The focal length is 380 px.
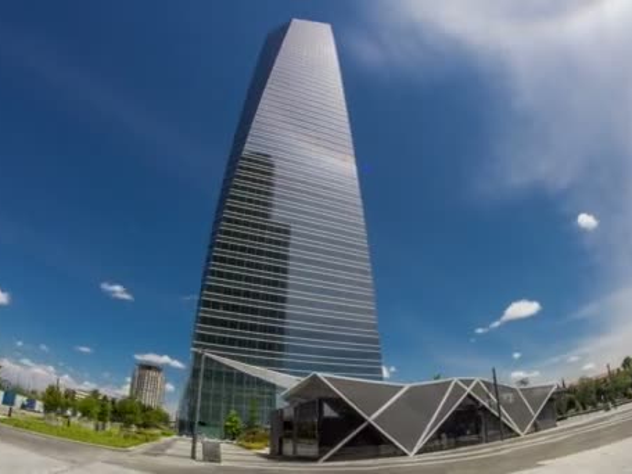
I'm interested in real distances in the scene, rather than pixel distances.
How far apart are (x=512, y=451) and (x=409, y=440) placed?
8202 millimetres

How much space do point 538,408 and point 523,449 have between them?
2952 centimetres

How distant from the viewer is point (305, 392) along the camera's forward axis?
32.6m

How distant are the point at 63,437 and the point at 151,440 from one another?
63.0 feet

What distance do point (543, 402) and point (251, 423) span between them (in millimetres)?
48344

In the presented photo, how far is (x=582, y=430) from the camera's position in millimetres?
32212

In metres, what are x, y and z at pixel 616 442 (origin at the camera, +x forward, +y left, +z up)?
(19.71, -15.35, -10.67)

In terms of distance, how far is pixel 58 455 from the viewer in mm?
17470

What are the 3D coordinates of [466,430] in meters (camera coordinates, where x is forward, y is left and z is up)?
(36.08, -14.14, -18.44)

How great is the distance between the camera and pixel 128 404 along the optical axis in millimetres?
76284

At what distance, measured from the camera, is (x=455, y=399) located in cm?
3524

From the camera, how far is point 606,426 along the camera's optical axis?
31.2 metres

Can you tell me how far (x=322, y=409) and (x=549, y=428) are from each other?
115 ft

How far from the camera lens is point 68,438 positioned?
85.9ft

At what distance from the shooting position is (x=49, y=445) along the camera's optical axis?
2051 cm

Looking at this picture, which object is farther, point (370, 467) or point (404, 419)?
point (404, 419)

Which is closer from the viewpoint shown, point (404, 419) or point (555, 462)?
point (555, 462)

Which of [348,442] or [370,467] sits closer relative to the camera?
[370,467]

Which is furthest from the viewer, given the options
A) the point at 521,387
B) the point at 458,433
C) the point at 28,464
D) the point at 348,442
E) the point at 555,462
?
the point at 521,387

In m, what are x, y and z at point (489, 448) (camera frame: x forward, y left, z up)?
(29.10, -13.18, -16.24)

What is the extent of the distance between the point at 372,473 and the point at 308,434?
479 inches

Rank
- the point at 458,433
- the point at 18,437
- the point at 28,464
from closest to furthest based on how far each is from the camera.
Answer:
the point at 28,464, the point at 18,437, the point at 458,433

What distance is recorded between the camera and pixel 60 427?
34.8 m
